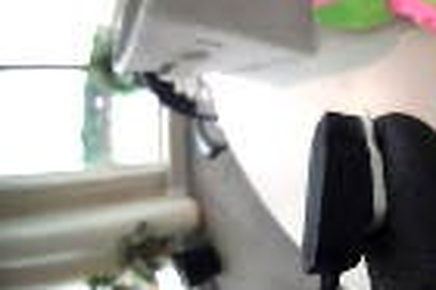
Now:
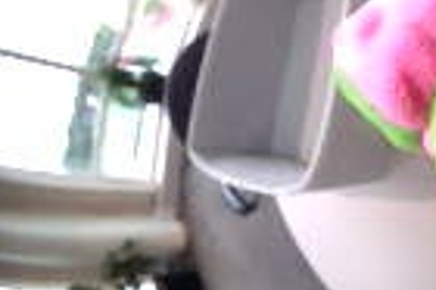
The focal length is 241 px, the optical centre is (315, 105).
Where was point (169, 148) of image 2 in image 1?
[172, 126]
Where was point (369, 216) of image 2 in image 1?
[293, 114]
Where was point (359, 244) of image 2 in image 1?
[287, 155]
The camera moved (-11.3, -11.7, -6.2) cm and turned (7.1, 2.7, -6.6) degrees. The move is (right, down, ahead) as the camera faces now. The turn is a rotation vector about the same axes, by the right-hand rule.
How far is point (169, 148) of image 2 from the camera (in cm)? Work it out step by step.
Same point in image 1: (172, 126)
Lens distortion: too large to triangulate
Estimated depth ≈ 212.3 cm
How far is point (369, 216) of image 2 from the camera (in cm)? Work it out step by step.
Same point in image 1: (293, 114)
Lens distortion: too large to triangulate
Estimated depth ≈ 31.3 cm
